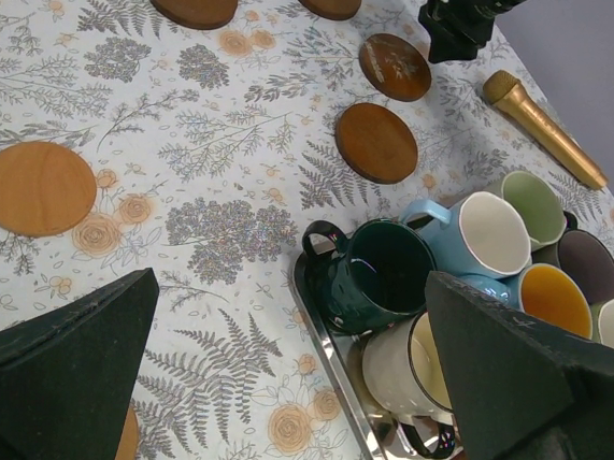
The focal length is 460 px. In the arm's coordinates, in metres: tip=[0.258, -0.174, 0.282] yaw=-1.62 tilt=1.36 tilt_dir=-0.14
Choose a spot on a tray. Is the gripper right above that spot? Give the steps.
Tray: pixel (338, 375)
Spot straight below the gripper: (170, 390)
Offset right in the picture ≈ 0.146 m
Offset up in the picture ≈ 0.018 m
Picture right, in the arm's axes = (cos(yaw), sin(yaw)) = (cos(-1.62), sin(-1.62)) = (-0.049, -0.999)
Picture up, in the arm's axes = (-sin(yaw), cos(yaw)) = (0.999, -0.049)
Move = offset right × picture right + offset up × picture up = 0.146 × (-0.049, -0.999) + 0.018 × (0.999, -0.049) = (0.011, -0.147) m
Goal = tip + move = (0.258, -0.174) + (0.011, -0.147) = (0.269, -0.321) m
Distance to move = √(0.011² + (-0.147)²) = 0.147 m
Lined up (within 0.02 m)? 0.147 ≥ 0.02, so no
